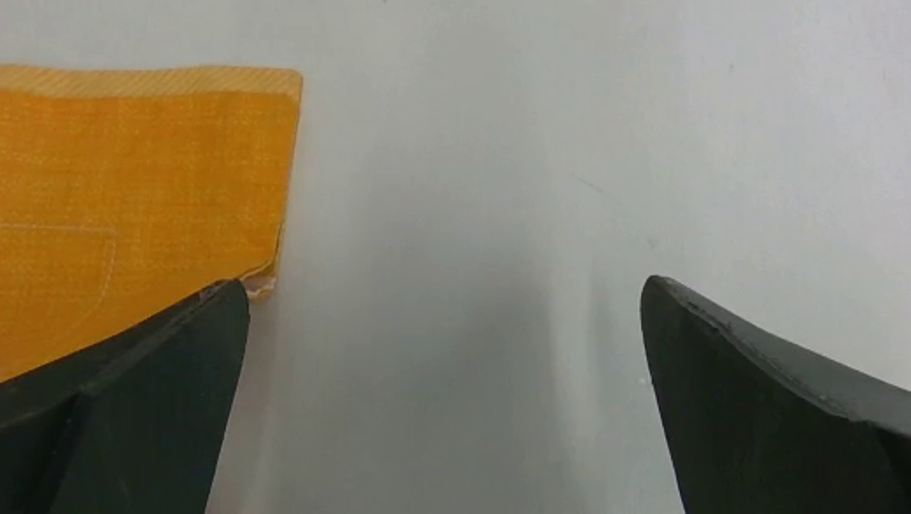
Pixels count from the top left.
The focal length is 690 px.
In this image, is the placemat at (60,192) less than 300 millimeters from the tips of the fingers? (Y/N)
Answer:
Y
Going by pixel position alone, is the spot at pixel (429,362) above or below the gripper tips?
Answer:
below
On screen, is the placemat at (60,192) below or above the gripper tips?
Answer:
above
